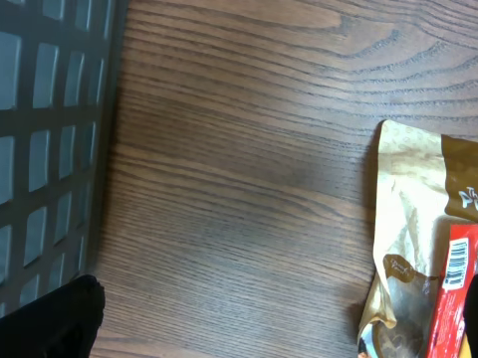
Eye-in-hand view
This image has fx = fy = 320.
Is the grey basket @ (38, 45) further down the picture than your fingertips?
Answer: no
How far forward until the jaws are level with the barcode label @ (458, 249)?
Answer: 8.8 centimeters
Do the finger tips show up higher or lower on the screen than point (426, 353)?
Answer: higher
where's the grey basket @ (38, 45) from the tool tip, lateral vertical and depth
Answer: 10.4 centimeters left, 6.4 centimeters up, 8.0 centimeters forward
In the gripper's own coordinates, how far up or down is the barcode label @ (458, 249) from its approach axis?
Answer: 5.3 centimeters down
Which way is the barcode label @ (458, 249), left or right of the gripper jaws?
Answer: right
